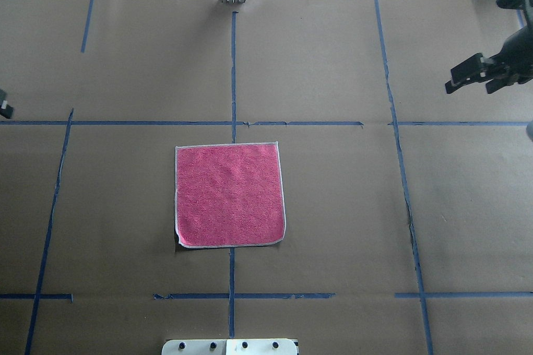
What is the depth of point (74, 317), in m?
0.74
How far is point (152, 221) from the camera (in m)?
0.81
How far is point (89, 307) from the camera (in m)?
0.74
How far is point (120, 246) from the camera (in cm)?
79.0
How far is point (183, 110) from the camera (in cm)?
90.7
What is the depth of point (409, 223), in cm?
81.8
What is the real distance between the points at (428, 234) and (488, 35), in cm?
60.0
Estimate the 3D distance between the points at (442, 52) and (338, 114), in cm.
35.7
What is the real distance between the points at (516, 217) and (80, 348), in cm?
97.0
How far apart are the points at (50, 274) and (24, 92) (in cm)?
47.2
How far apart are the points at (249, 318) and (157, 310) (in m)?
0.19
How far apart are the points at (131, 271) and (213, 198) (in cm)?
23.1
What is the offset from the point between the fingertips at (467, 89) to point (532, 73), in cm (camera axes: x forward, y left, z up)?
-13.0, -2.1, -0.4
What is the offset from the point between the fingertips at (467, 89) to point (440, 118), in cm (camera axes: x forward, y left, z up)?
20.5, -6.1, -2.9
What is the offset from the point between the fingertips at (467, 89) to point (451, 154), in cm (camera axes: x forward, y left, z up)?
17.3, -6.8, -12.0
